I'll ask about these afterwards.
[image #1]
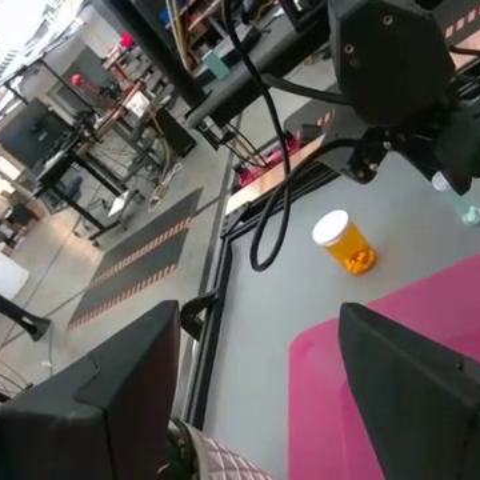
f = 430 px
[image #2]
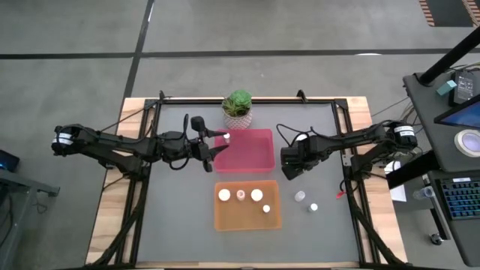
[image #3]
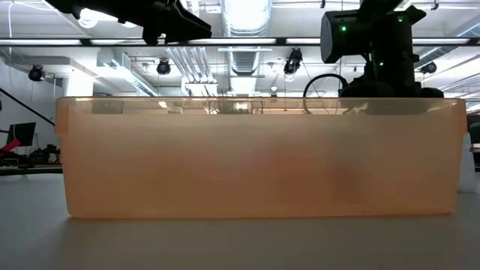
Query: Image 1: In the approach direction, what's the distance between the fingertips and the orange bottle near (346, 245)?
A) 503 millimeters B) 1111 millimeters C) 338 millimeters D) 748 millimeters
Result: C
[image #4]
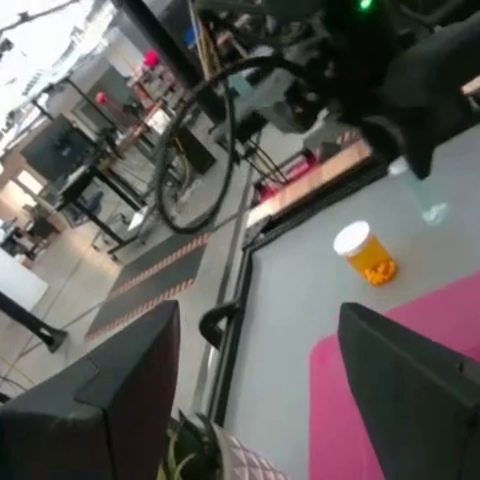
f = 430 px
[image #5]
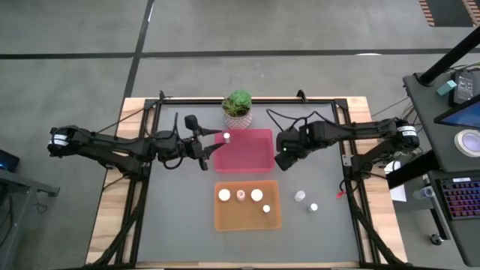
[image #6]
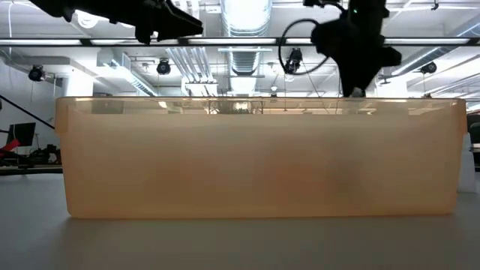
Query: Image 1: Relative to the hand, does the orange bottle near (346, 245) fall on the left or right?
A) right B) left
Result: A
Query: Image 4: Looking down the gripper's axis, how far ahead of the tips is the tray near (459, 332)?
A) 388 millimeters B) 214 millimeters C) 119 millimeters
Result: B
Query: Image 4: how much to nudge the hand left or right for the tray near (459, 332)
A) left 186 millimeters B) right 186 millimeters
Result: B
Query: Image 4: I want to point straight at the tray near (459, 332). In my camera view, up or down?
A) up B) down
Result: B
